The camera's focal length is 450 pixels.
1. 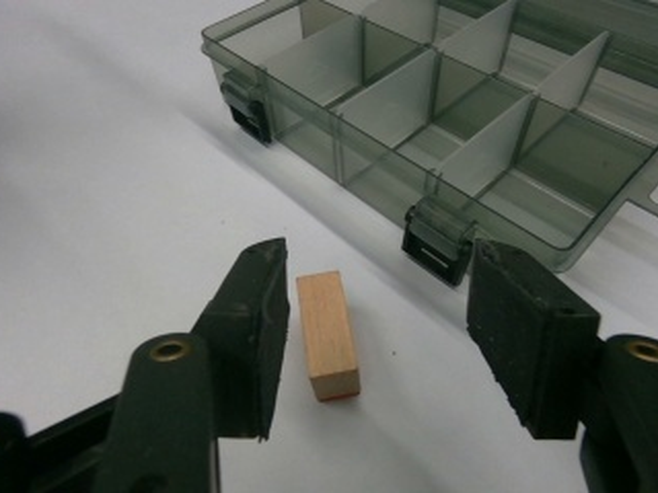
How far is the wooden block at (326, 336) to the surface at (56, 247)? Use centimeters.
Somewhere around 13.4 centimetres.
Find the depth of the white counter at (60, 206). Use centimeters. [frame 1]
Somewhere near 21.0 centimetres.
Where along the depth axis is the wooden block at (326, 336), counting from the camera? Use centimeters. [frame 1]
It's 13.5 centimetres away.
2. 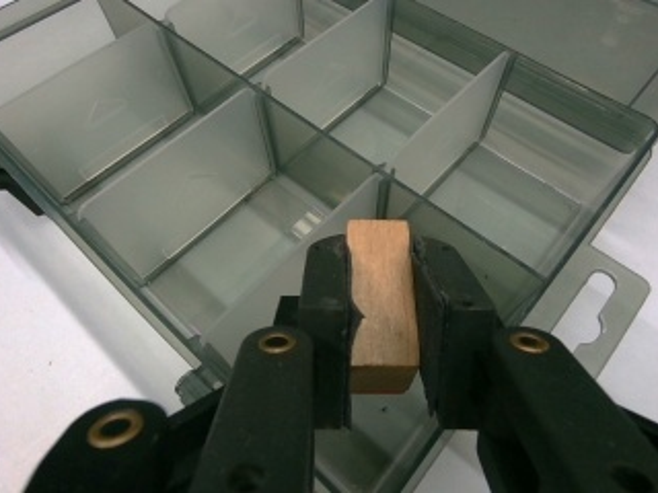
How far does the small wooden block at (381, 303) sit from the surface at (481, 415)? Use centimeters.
Roughly 2.6 centimetres in a straight line.
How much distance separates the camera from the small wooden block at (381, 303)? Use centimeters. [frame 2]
About 8.5 centimetres.
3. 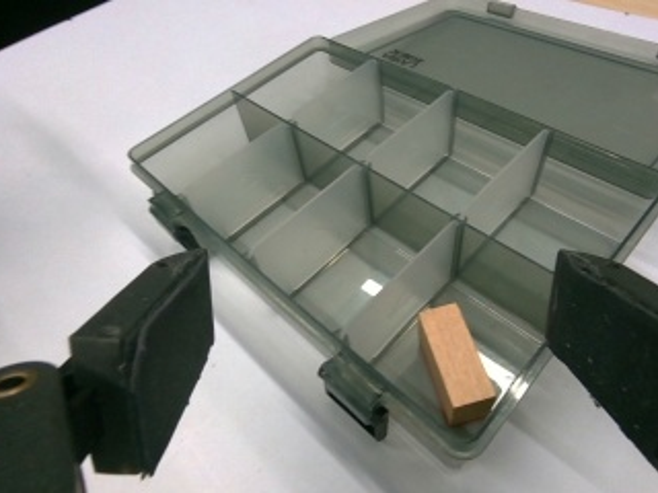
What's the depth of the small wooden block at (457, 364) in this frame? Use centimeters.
14.5 centimetres, roughly.
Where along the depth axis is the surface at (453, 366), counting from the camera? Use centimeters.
14.5 centimetres from the camera.
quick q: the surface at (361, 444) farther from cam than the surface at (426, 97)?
No
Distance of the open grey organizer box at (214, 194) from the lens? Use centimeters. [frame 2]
Roughly 14.8 centimetres.
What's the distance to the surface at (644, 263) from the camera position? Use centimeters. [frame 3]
18.6 centimetres, roughly.
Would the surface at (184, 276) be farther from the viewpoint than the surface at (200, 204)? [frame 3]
No
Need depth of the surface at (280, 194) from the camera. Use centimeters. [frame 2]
The camera is 16.3 centimetres from the surface at (280, 194).
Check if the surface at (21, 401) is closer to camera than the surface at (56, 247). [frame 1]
Yes
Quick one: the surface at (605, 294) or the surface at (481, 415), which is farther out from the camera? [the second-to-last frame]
My answer is the surface at (605, 294).
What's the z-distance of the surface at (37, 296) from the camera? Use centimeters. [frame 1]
Close to 18.0 centimetres.
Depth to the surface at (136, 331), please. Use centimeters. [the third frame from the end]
Somewhere near 16.8 centimetres.
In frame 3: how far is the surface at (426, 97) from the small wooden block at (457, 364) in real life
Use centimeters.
Roughly 14.2 centimetres.
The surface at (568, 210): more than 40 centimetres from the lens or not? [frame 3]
No
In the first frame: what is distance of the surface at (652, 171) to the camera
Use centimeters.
Its depth is about 15.4 centimetres.
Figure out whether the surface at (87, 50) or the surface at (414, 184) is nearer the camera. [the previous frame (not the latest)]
That would be the surface at (414, 184).
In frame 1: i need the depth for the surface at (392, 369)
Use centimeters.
Close to 15.3 centimetres.
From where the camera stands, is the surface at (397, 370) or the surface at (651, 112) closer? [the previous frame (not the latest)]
Closer: the surface at (397, 370)
